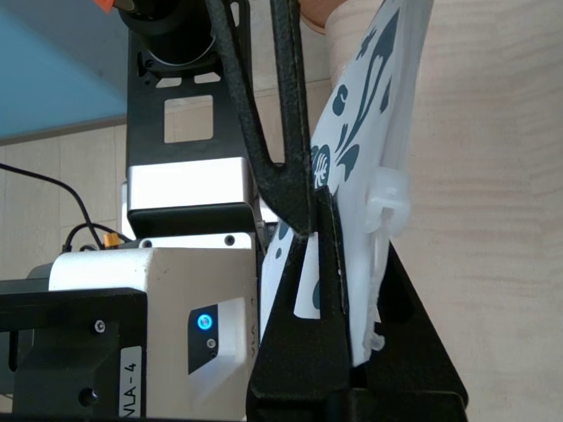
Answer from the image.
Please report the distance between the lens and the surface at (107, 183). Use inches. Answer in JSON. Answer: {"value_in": 52.2}
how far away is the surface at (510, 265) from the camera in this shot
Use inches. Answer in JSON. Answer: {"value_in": 10.8}
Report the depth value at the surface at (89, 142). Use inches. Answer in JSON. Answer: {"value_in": 54.3}
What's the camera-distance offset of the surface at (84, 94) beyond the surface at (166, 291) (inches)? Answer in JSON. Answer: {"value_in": 37.8}
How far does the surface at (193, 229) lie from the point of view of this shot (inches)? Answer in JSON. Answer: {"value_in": 18.6}
